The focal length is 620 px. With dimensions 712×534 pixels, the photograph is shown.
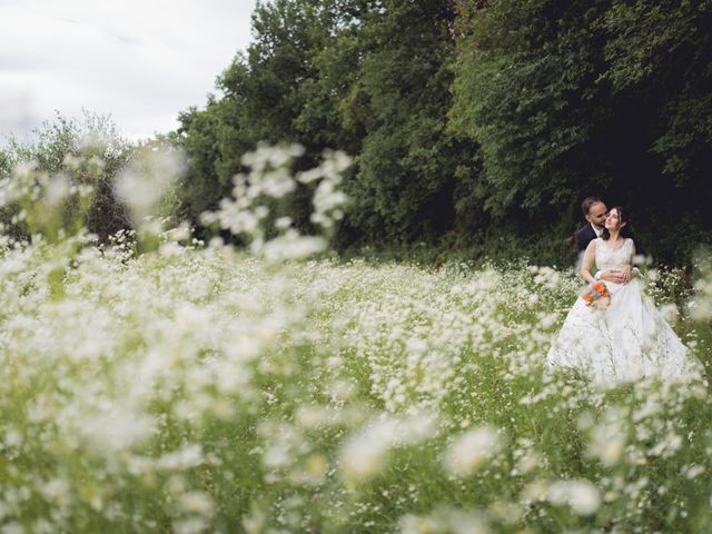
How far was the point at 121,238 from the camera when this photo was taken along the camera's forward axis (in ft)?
32.6

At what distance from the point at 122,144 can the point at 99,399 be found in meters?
25.2

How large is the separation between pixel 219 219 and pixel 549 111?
449 inches

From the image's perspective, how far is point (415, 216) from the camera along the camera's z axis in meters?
27.0

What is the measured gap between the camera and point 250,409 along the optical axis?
414cm

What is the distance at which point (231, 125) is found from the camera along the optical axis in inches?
1567

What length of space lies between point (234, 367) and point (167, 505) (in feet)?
2.74

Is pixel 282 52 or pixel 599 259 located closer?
pixel 599 259

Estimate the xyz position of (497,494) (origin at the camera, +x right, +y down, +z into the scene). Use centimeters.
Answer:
(79, 126, 342)

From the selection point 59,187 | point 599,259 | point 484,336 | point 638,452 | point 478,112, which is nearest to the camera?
point 638,452

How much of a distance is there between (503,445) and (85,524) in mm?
2280

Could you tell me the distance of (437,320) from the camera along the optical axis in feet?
17.6

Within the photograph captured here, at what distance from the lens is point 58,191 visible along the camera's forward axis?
4.34 metres

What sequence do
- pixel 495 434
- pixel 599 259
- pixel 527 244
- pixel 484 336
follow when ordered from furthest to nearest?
pixel 527 244 > pixel 599 259 > pixel 484 336 > pixel 495 434

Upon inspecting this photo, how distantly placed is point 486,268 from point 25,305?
13.8 meters

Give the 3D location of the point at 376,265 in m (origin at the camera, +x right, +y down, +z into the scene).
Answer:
(0.76, -0.06, 22.84)

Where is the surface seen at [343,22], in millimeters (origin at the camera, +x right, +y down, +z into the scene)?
(-655, -12501, 31609)

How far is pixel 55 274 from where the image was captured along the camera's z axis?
12.8 ft

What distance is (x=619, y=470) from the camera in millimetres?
3158

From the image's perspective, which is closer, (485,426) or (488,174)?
(485,426)

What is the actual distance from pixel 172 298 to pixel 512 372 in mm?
2914

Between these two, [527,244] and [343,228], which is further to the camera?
[343,228]

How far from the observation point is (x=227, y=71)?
34.4 meters
